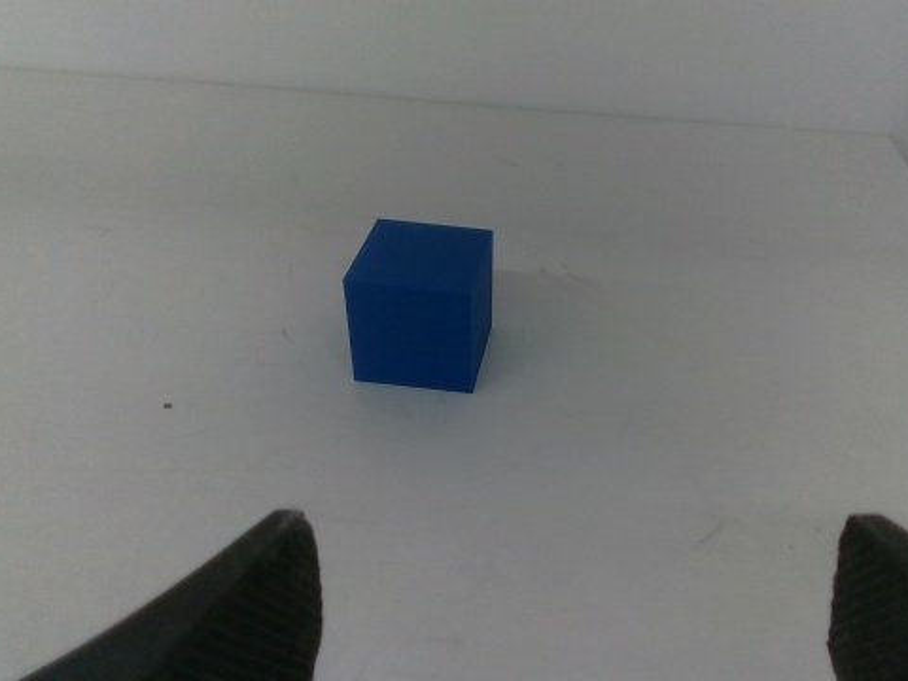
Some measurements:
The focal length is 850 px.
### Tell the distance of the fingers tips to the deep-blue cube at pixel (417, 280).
approx. 9.2 inches

